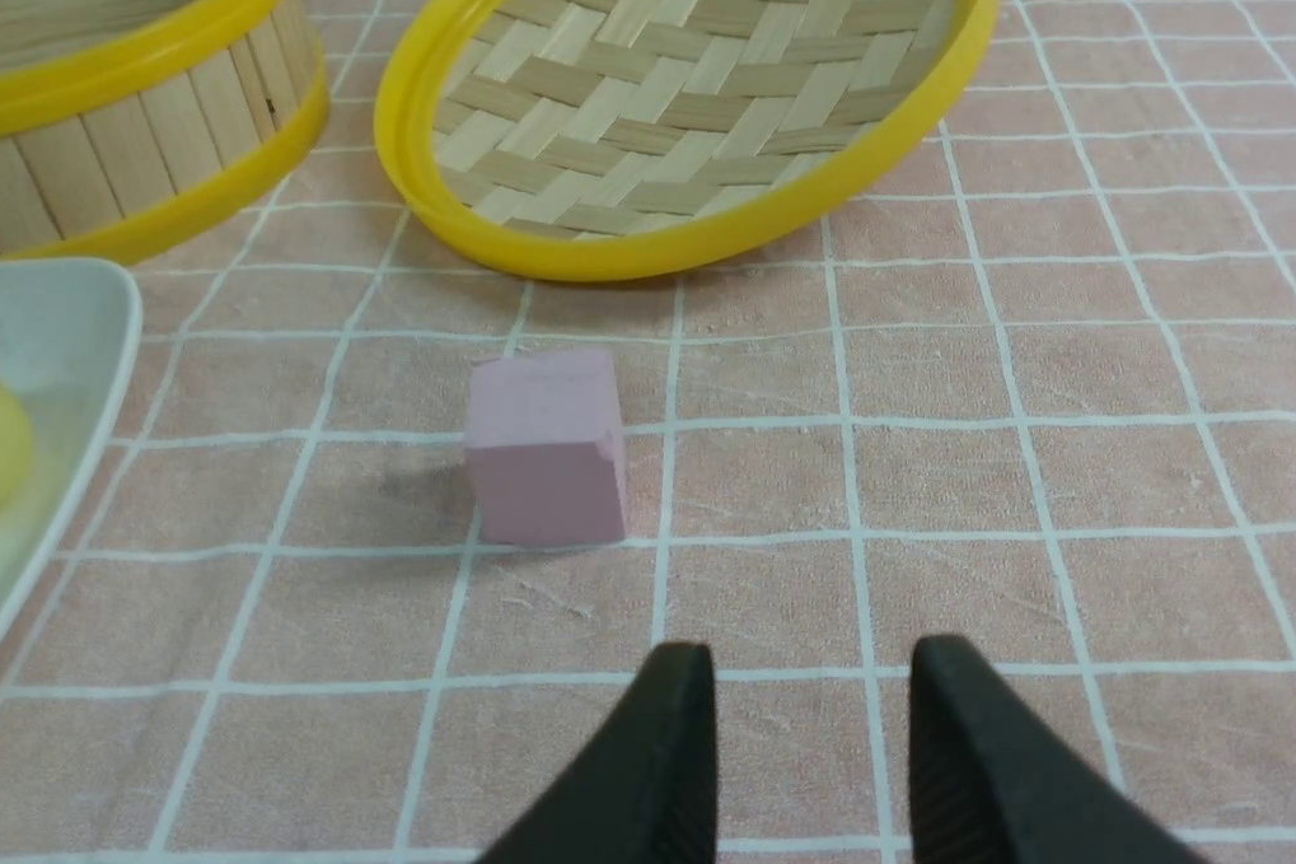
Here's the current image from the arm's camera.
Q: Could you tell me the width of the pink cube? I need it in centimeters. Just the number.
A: 3.6
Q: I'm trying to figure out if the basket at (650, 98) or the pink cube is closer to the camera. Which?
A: pink cube
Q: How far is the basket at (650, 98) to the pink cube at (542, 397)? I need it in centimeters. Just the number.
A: 18.5
